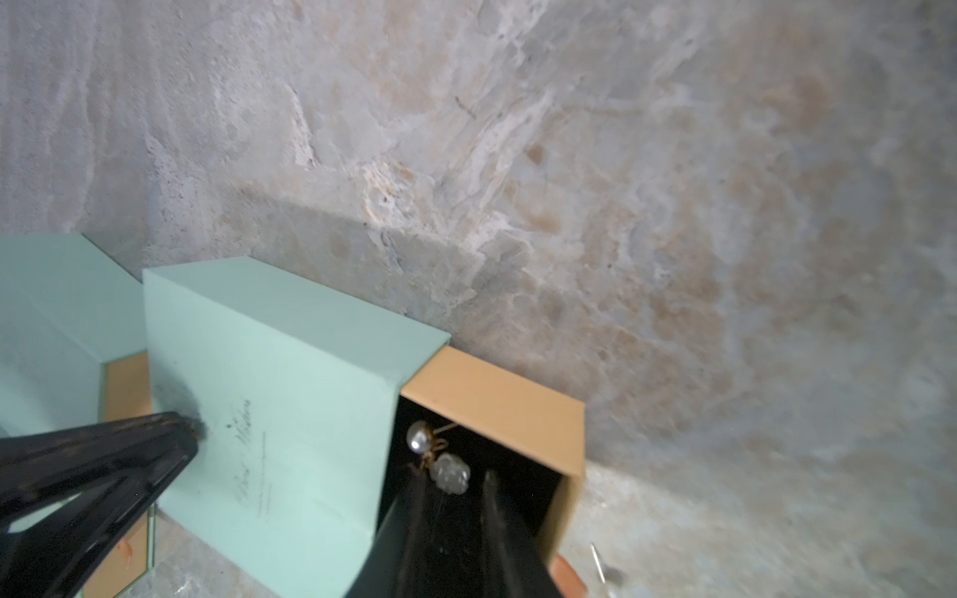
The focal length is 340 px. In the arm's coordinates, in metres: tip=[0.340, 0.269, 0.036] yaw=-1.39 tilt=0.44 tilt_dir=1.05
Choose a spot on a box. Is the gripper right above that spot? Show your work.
Box: pixel (269, 382)
Going straight down, the gripper lands at: (460, 490)
Error right in the image: about -0.052 m
Error up in the image: about 0.029 m
Image right, in the arm's axes = (cos(yaw), sin(yaw)) = (cos(-1.39), sin(-1.39)) = (0.180, -0.984)
Image up, in the arm's axes = (-sin(yaw), cos(yaw)) = (0.984, 0.180)
Move = error right * image right + error up * image up = -0.052 * (0.180, -0.984) + 0.029 * (0.984, 0.180) = (0.019, 0.056) m
New position = tip + move = (0.340, 0.269) + (0.019, 0.056) = (0.359, 0.325) m
Length of the move = sqrt(0.019^2 + 0.056^2) = 0.059 m
Lined up (within 0.02 m)? 0.059 >= 0.02, so no
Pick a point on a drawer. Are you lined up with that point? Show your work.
Drawer: pixel (497, 399)
Going straight down, the gripper lands at: (460, 490)
Error right in the image: about 0.010 m
Error up in the image: about 0.028 m
Image right, in the arm's axes = (cos(yaw), sin(yaw)) = (cos(-1.39), sin(-1.39)) = (0.180, -0.984)
Image up, in the arm's axes = (-sin(yaw), cos(yaw)) = (0.984, 0.180)
Move = error right * image right + error up * image up = 0.010 * (0.180, -0.984) + 0.028 * (0.984, 0.180) = (0.029, -0.005) m
New position = tip + move = (0.340, 0.269) + (0.029, -0.005) = (0.369, 0.264) m
Length of the move = sqrt(0.029^2 + (-0.005)^2) = 0.029 m
Lined up (within 0.02 m)? 0.029 >= 0.02, so no
